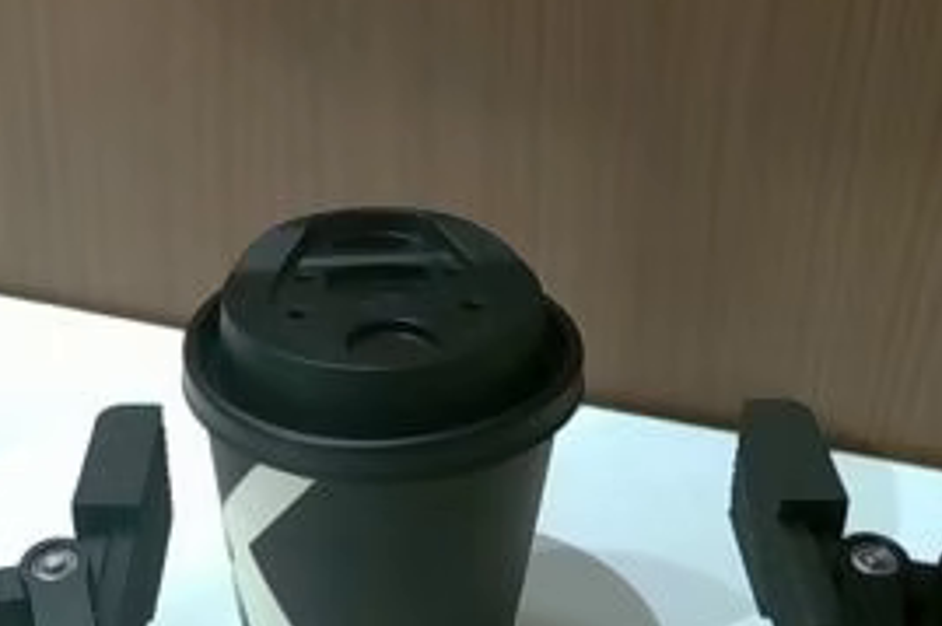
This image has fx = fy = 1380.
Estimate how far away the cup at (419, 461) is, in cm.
29.4
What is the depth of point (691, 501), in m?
0.411
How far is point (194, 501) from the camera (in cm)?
41.1
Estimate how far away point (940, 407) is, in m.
0.425
